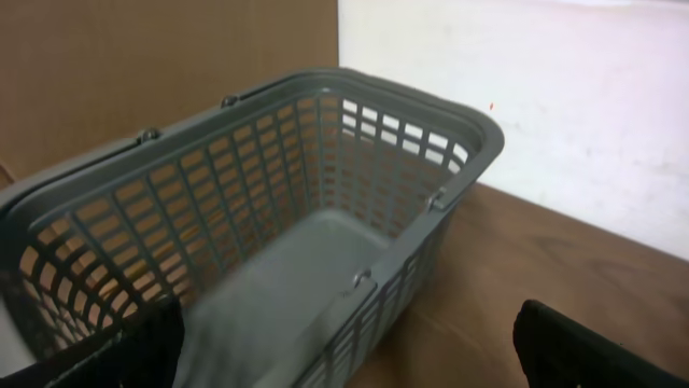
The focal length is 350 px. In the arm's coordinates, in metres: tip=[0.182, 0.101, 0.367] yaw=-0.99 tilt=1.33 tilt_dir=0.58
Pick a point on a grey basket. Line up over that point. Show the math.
Grey basket: at (473, 128)
Spot straight below the gripper: below the image
Error right in the image ≈ 0.139 m
Error up in the image ≈ 0.286 m
Image right, in the arm's axes = (cos(yaw), sin(yaw)) = (cos(-0.99), sin(-0.99)) = (0.549, -0.836)
Image up, in the arm's axes = (-sin(yaw), cos(yaw)) = (0.836, 0.549)
Move = error right · image right + error up · image up = 0.139 · (0.549, -0.836) + 0.286 · (0.836, 0.549) = (0.315, 0.041) m
Goal = tip + move = (0.182, 0.101) + (0.315, 0.041) = (0.497, 0.142) m
Length of the move = √(0.315² + 0.041²) = 0.318 m
Lined up to begin with (within 0.02 m)? 0.318 ≥ 0.02, so no
